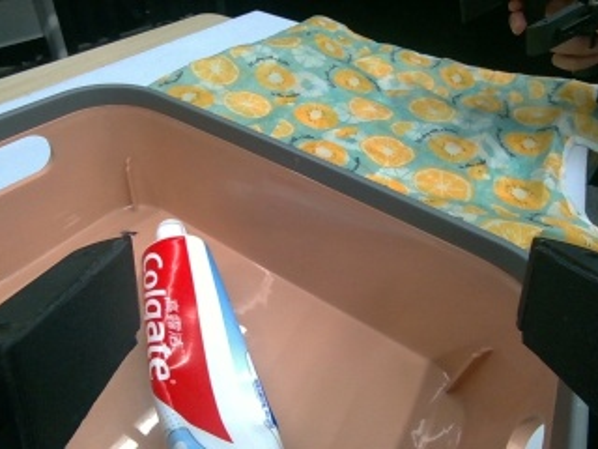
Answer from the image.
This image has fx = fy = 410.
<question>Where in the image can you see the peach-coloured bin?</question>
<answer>(335,244)</answer>
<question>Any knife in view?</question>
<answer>no</answer>
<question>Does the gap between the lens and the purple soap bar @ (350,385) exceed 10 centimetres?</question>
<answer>not found</answer>
